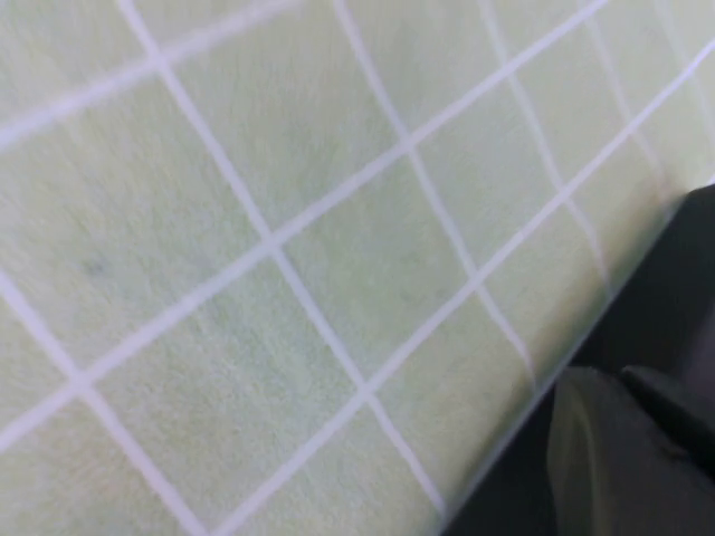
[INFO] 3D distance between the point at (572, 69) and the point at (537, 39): 0.017 m
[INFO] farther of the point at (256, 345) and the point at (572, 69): the point at (572, 69)
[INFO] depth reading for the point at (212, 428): 0.133 m
